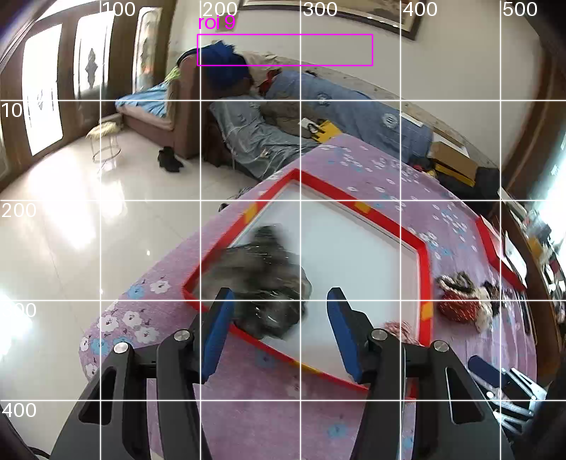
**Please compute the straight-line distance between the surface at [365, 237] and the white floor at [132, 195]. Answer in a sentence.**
The segment joining the surface at [365, 237] and the white floor at [132, 195] has a length of 163.4 centimeters.

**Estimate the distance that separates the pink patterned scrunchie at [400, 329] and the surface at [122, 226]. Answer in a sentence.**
As the crow flies, the pink patterned scrunchie at [400, 329] to the surface at [122, 226] is 149.9 centimeters.

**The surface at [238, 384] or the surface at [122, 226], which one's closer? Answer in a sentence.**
Of the surface at [122, 226] and the surface at [238, 384], the camera is closer to the surface at [238, 384].

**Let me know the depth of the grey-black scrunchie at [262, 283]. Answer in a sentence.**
From the lens, the grey-black scrunchie at [262, 283] is about 16.2 centimeters away.

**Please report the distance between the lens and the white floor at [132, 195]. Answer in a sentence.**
In this image, the depth of the white floor at [132, 195] is roughly 133.0 centimeters.

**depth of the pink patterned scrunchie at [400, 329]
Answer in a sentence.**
Relative to the camera, the pink patterned scrunchie at [400, 329] sits at a depth of 19.4 centimeters.

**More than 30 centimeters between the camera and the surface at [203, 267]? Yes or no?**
no

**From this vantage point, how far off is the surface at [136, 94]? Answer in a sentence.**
The surface at [136, 94] lies at roughly 186.3 centimeters from the camera.

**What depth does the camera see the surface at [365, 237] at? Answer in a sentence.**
Seen from the camera, the surface at [365, 237] lies at a depth of 31.3 centimeters.

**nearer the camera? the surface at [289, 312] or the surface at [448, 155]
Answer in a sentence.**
Of the surface at [289, 312] and the surface at [448, 155], the camera is closer to the surface at [289, 312].

